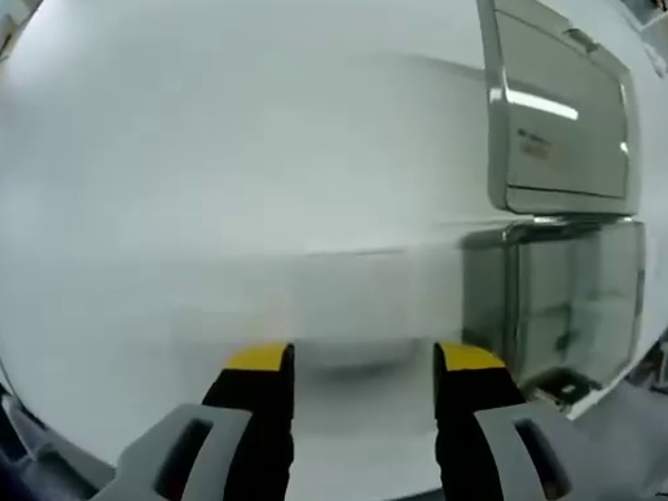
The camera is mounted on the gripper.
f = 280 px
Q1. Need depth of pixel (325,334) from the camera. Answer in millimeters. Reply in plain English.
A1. The z-distance from the camera to pixel (325,334) is 134 millimeters.

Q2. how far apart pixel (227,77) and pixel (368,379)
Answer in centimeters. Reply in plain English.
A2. Between pixel (227,77) and pixel (368,379), the distance is 18.7 centimeters.

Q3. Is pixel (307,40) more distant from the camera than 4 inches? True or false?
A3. True.

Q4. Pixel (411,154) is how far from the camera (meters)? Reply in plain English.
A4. The range from the camera to pixel (411,154) is 0.137 meters.

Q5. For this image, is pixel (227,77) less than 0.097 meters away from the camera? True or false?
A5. False.

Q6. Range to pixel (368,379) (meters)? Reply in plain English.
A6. Pixel (368,379) sits 0.136 meters from the camera.

